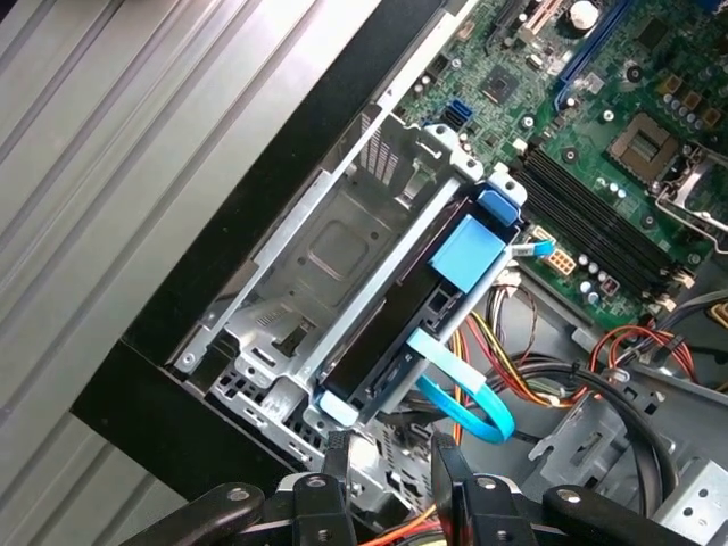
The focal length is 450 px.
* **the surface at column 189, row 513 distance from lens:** 89 millimeters
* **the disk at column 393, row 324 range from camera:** 187 millimeters
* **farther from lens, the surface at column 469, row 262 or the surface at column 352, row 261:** the surface at column 352, row 261
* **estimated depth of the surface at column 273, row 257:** 172 millimeters
